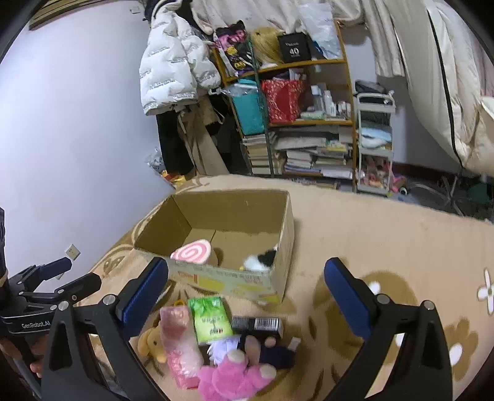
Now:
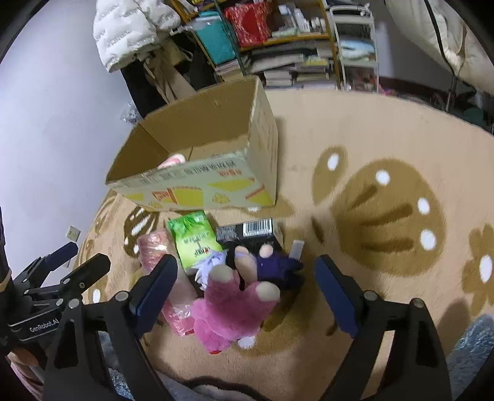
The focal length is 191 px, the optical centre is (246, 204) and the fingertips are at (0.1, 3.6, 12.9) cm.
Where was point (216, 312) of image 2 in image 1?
[226, 380]
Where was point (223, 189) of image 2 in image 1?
[242, 287]
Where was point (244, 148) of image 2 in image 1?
[270, 271]
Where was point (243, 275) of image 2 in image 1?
[249, 357]
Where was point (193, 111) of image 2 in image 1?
[225, 203]
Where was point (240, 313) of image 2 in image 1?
[245, 384]
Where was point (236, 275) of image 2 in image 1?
[246, 358]
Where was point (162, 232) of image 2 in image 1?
[185, 309]
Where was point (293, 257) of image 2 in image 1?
[290, 348]
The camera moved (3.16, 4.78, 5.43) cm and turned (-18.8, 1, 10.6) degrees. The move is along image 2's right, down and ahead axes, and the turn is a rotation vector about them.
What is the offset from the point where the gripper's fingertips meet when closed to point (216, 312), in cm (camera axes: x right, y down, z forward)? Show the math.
Same point in image 1: (226, 380)
Lens distortion: too large to triangulate
Depth by eye ≈ 14.1 cm
Right of the camera ≈ -2.5 cm
Down from the camera ≈ 9.1 cm
Offset = (right, down, depth) - fingertips = (-2.5, 9.1, 14.1) - (0.1, 3.6, 12.9) = (-2.6, 5.5, 1.2) cm
Between the fingers? no
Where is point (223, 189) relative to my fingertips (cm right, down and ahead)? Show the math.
Same point in image 1: (242, 287)
Lens distortion: too large to triangulate
Depth by eye ≈ 21.8 cm
Right of the camera = (x - centre x) * depth / focal length = (223 - 246) * 21.8 / 191 = -2.6 cm
Down from the camera = (y - centre y) * depth / focal length = (189 - 204) * 21.8 / 191 = -1.7 cm
Offset = (right, down, depth) - fingertips = (-2.6, -1.7, 21.8) - (0.1, 3.6, 12.9) = (-2.7, -5.3, 8.9) cm
Between the fingers? no
